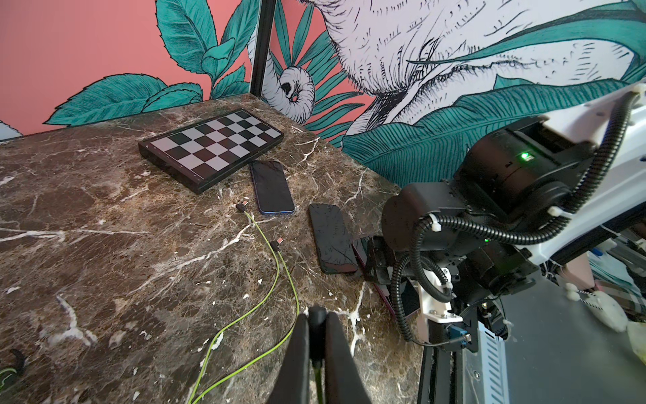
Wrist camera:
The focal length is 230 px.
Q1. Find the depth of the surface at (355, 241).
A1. Estimated at 45.3 cm.

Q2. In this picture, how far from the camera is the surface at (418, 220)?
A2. Roughly 21.7 cm.

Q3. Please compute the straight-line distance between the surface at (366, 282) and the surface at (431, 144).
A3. approx 43.3 cm

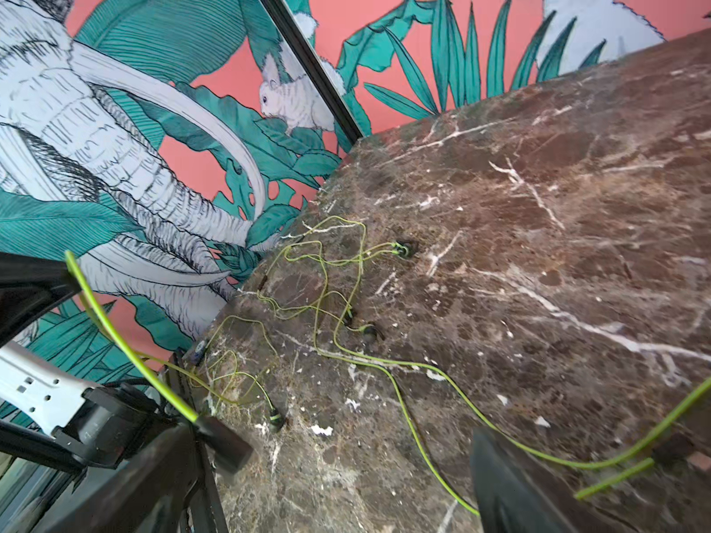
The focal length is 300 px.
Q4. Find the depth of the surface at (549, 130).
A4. Estimated at 41.3 cm.

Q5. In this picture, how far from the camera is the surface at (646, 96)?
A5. Roughly 35.8 cm.

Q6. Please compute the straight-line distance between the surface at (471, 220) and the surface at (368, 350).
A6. approx 19.8 cm

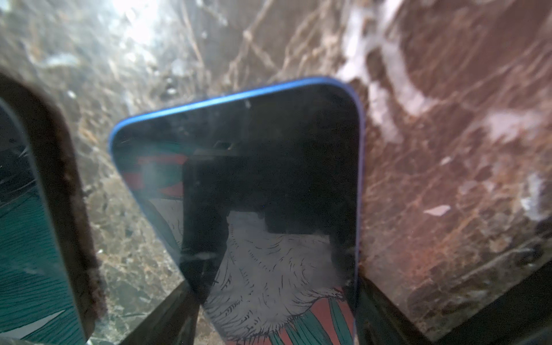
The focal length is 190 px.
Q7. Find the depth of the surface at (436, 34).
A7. Estimated at 4.5 cm.

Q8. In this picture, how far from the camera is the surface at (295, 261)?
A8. Roughly 7.9 cm.

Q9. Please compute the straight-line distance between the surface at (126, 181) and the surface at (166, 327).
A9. approx 5.0 cm

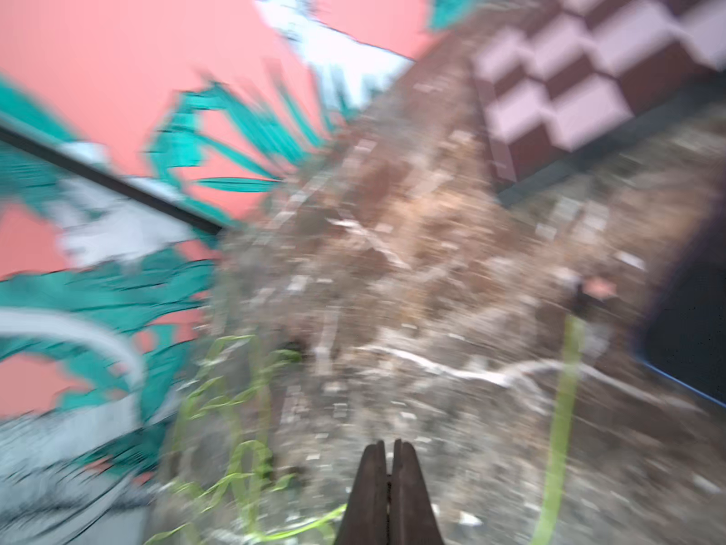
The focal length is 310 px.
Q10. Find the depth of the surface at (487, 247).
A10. Estimated at 22.1 cm.

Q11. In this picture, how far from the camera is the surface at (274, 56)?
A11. Roughly 45.7 cm.

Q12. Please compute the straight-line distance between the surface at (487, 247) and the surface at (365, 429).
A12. approx 16.8 cm

